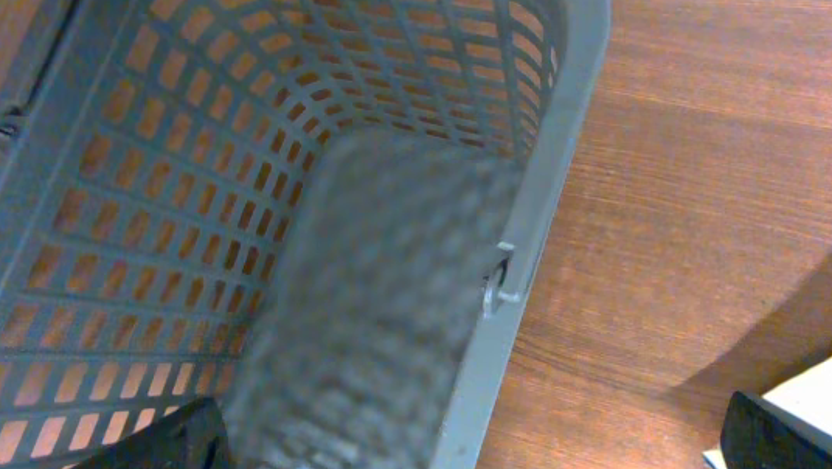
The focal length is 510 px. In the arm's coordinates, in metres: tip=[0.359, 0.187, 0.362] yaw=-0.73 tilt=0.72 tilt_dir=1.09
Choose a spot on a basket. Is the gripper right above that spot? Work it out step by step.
Basket: pixel (284, 129)
Where the gripper would land: (563, 380)
Error right in the image ~ -0.236 m
Error up in the image ~ 0.218 m
Image right, in the arm's axes = (cos(yaw), sin(yaw)) = (cos(-0.73), sin(-0.73)) = (0.745, -0.667)
Image up, in the arm's axes = (-sin(yaw), cos(yaw)) = (0.667, 0.745)
Move = error right * image right + error up * image up = -0.236 * (0.745, -0.667) + 0.218 * (0.667, 0.745) = (-0.030, 0.320) m
Target = tip + move = (0.359, 0.187) + (-0.030, 0.320) = (0.329, 0.507) m
Length of the move = sqrt((-0.030)**2 + 0.320**2) = 0.321 m
Lined up (within 0.02 m)? 0.321 >= 0.02, so no
